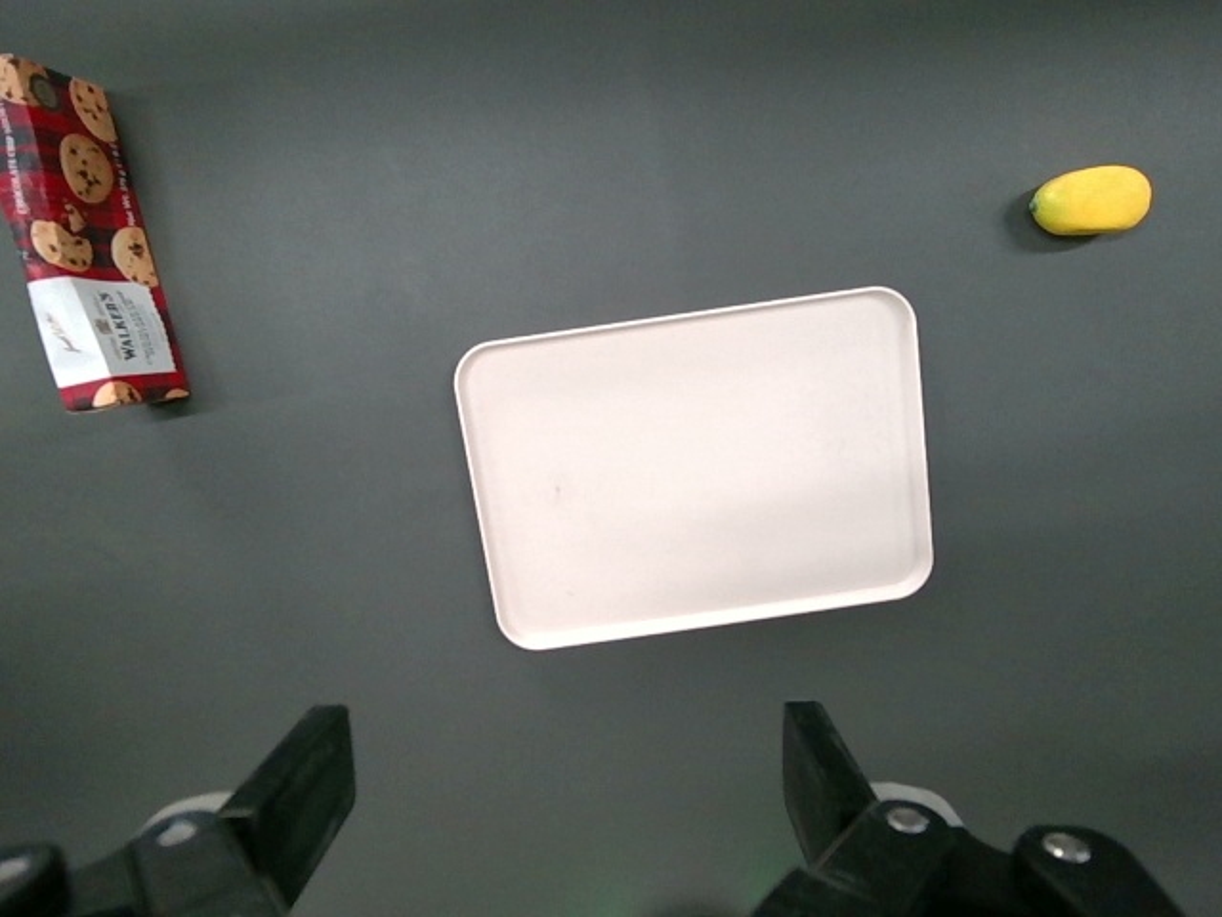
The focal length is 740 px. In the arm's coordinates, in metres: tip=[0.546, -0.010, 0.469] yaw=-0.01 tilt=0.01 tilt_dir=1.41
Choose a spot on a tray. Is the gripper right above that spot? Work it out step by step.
Tray: at (697, 469)
Where the gripper would land: (597, 451)
Error right in the picture ≈ 0.081 m
Error up in the picture ≈ -0.015 m
Picture right, in the arm's axes = (cos(yaw), sin(yaw)) = (cos(-0.01), sin(-0.01)) = (1.000, -0.010)
Picture up, in the arm's axes = (-sin(yaw), cos(yaw)) = (0.010, 1.000)
Move = error right · picture right + error up · picture up = 0.081 · (1.000, -0.010) + (-0.015) · (0.010, 1.000) = (0.081, -0.016) m
Goal = tip + move = (0.546, -0.010) + (0.081, -0.016) = (0.627, -0.026) m
Length of the move = √(0.081² + (-0.016)²) = 0.083 m
Lined up (within 0.02 m)? 0.083 ≥ 0.02, so no
